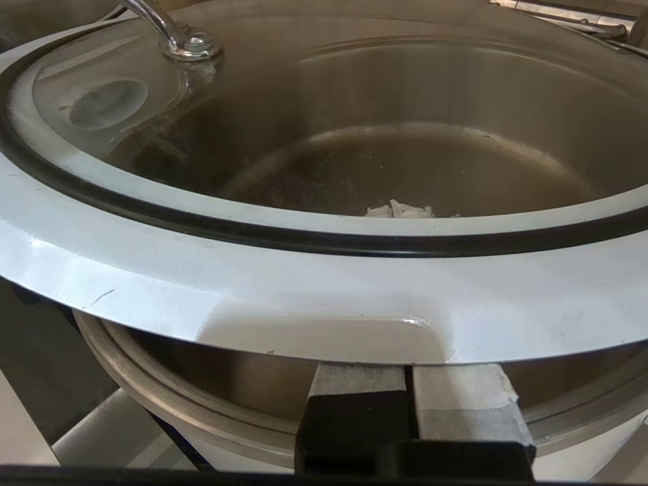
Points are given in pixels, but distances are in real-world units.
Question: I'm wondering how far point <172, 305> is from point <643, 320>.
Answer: approx. 97 millimetres

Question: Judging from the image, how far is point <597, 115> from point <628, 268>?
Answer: approx. 162 millimetres

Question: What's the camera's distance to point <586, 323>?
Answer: approx. 82 millimetres

